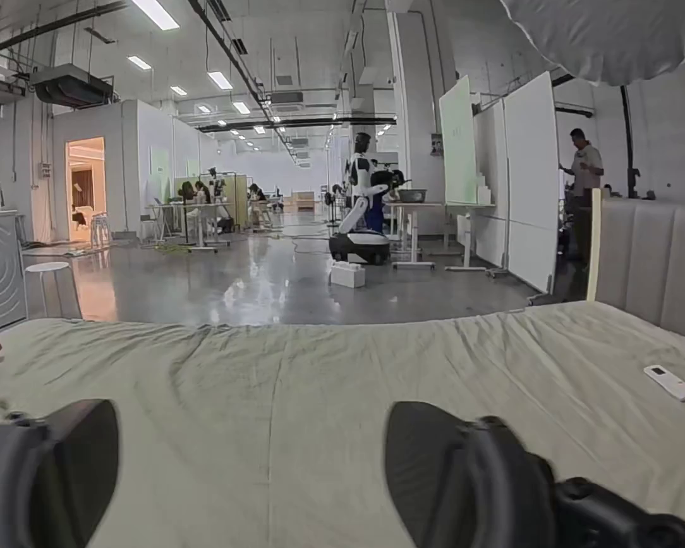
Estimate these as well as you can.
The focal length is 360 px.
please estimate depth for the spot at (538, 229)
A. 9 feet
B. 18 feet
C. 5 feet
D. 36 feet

A

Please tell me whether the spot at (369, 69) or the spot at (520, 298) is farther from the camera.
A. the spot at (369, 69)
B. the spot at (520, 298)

A

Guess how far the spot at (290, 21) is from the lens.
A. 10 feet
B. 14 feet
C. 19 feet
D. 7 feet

C

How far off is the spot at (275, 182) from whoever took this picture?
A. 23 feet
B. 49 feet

A

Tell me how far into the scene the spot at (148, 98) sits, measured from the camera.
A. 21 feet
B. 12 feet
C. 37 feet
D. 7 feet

A

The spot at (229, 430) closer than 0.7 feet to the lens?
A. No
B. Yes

A

